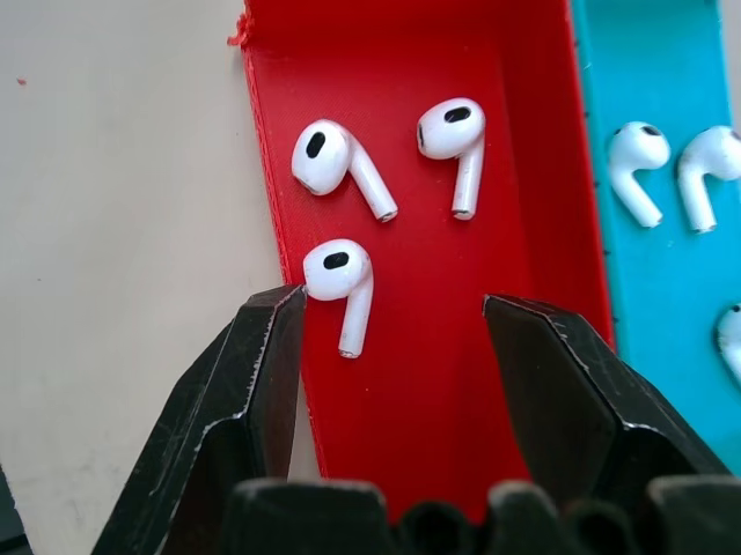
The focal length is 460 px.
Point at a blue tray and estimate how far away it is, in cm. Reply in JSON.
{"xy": [683, 91], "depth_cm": 14.6}
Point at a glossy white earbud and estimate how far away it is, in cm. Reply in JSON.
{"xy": [338, 271], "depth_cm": 12.2}
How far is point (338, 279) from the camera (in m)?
0.12
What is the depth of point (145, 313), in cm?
12.7
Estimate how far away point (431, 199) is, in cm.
13.8
